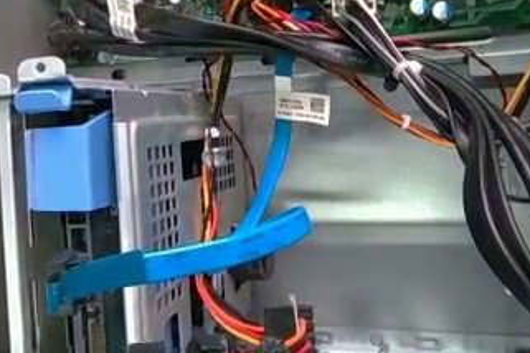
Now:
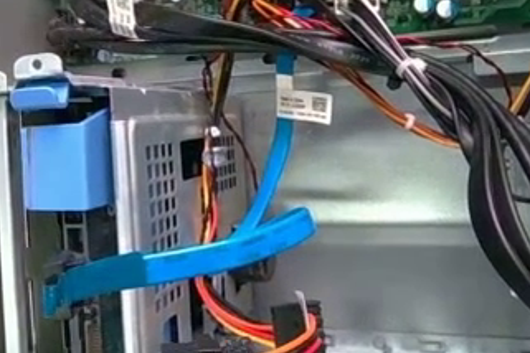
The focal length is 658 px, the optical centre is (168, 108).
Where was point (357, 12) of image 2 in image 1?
[354, 14]
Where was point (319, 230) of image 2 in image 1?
[316, 228]
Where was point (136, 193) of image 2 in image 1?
[137, 194]
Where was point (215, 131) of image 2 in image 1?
[215, 132]
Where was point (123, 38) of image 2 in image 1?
[123, 40]
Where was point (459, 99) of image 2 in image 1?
[455, 101]
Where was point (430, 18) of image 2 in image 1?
[425, 21]
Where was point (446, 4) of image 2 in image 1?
[442, 6]
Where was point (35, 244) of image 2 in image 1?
[39, 244]
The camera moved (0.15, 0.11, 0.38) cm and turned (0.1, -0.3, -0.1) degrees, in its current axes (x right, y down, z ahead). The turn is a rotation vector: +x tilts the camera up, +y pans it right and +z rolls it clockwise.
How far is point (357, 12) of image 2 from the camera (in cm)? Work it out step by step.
Same point in image 1: (354, 14)
Lens distortion: small
Without the rotation = (354, 14) rotated by (-0.1, 0.3, 0.1) degrees = (358, 15)
Parallax in y = 15 - 12 = 3 px, too small to triangulate
Depth ≈ 26.0 cm
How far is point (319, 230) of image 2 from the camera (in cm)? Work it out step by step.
Same point in image 1: (316, 228)
Lens distortion: small
Without the rotation = (316, 228) rotated by (-0.1, 0.3, 0.1) degrees = (319, 230)
Parallax in x = 319 - 319 = 0 px, too small to triangulate
Depth ≈ 32.4 cm
